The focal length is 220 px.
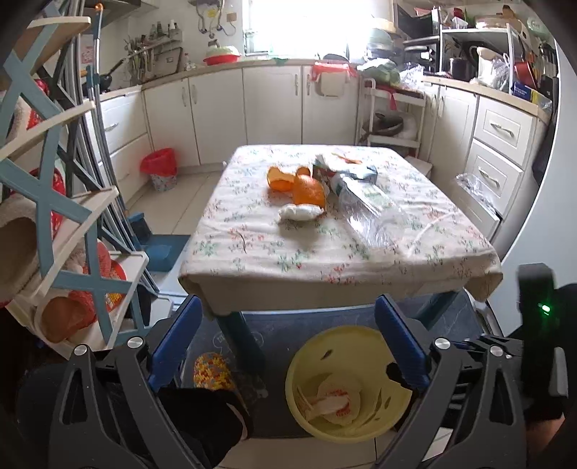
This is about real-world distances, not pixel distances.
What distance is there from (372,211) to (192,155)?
1.520m

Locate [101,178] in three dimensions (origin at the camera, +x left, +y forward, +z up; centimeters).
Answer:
(49.7, 42.8, 15.0)

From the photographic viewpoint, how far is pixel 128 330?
1.023ft

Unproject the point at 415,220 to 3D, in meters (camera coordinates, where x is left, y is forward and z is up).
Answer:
(-0.219, 0.332, 0.023)

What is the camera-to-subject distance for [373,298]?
0.880 feet

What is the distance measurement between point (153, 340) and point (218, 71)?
1.517 metres

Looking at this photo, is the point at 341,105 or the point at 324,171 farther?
the point at 341,105

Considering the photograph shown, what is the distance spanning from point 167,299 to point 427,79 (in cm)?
162.1

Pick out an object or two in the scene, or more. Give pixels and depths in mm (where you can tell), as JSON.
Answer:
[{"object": "yellow bin", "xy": [307, 360]}, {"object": "blue dustpan", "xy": [162, 248], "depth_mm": 817}, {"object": "white cart", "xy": [395, 141], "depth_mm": 1123}, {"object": "crushed clear plastic bottle", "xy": [364, 213]}, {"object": "red-lined small bin", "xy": [160, 167], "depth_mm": 1247}, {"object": "flowered table", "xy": [324, 260], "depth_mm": 268}]

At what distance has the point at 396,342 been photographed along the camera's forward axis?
0.263ft

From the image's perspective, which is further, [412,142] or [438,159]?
[412,142]

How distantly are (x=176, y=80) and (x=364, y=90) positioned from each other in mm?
1209

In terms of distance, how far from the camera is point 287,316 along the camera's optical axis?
0.670 metres

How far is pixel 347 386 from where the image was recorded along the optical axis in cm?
45.6

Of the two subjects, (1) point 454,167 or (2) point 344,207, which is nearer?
(2) point 344,207

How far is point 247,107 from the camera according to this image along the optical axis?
124.8cm

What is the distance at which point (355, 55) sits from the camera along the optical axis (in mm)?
1340

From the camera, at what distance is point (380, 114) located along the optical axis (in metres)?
1.131
